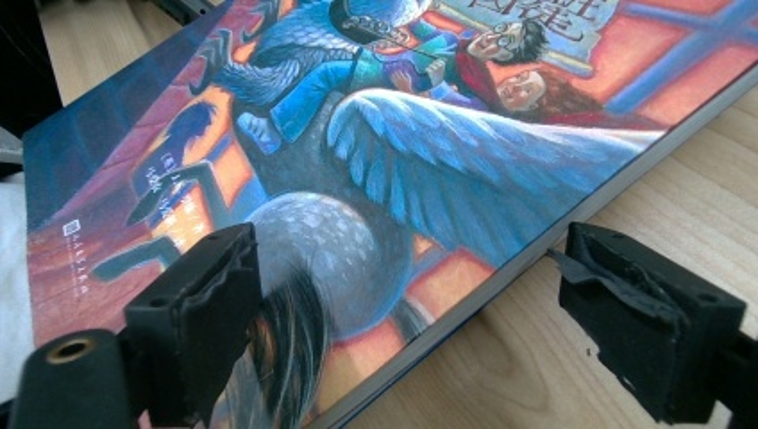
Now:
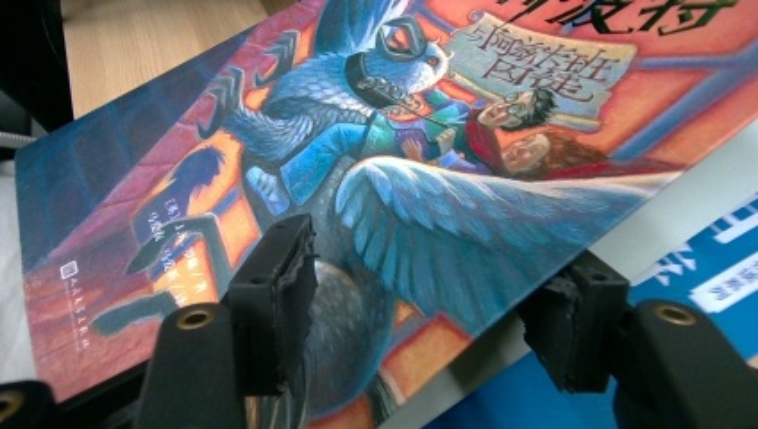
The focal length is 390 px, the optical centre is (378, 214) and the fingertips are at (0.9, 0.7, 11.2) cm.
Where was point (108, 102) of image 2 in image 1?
[105, 80]
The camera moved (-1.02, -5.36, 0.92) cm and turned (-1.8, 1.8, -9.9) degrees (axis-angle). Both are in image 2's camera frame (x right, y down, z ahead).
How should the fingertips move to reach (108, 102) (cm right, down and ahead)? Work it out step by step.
Match in image 1: (105, 80)
Lens distortion: small
With the camera's turn undone = (105, 80) rotated by (1.8, -1.8, 9.9) degrees = (112, 15)
Parallax in y = 15 − 102 = -87 px
Pixels from centre = 15 − 214 = -199 px
Depth = (focal length × move down − pixels from centre × move ahead) / parallax = (390 × (-5.36) − (-199) × 0.92) / (-87) = (-2090.4 − (-183.08)) / (-87) = -1907.32 / (-87) = 21.9 cm
Right of the camera ≈ -15.3 cm
Down from the camera ≈ -6.4 cm
From the fingertips = (right, down, depth) − fingertips = (-15.3, -6.4, 21.9) − (0.9, 0.7, 11.2) = (-16.2, -7.1, 10.7) cm
Would closing now pinch that exact spot? no
